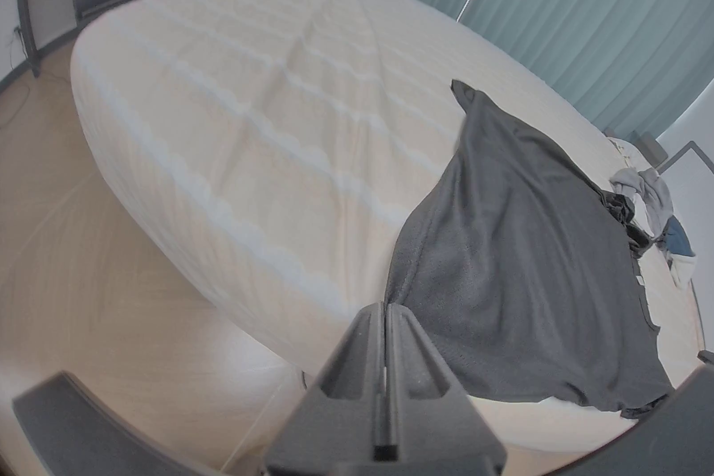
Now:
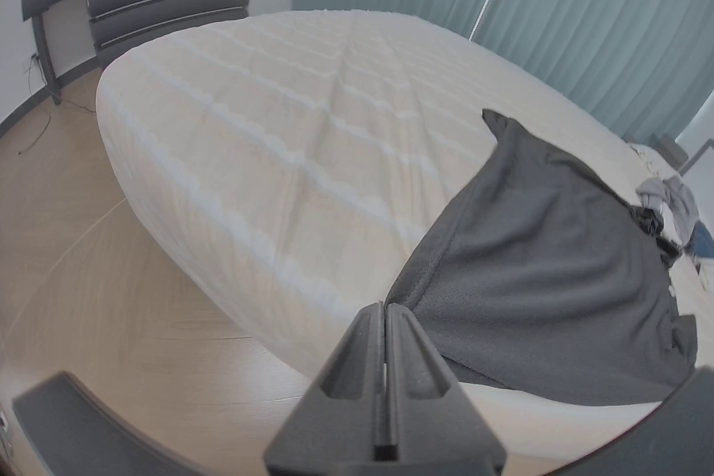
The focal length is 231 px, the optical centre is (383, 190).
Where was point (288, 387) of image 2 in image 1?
[251, 357]
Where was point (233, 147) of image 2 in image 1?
[186, 99]
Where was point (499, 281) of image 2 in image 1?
[438, 239]
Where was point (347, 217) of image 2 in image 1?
[285, 164]
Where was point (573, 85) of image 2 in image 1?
[559, 76]
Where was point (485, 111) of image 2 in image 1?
[454, 82]
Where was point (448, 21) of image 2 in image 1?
[436, 1]
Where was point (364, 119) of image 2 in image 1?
[321, 78]
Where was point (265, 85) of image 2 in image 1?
[228, 44]
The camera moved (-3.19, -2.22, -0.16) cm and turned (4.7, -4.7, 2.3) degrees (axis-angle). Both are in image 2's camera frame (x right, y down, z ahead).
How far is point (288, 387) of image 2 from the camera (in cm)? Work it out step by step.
In image 1: (251, 357)
Lens distortion: too large to triangulate
Depth ≈ 36.0 cm
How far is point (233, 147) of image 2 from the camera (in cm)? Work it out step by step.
In image 1: (186, 99)
Lens distortion: too large to triangulate
Depth ≈ 17.8 cm
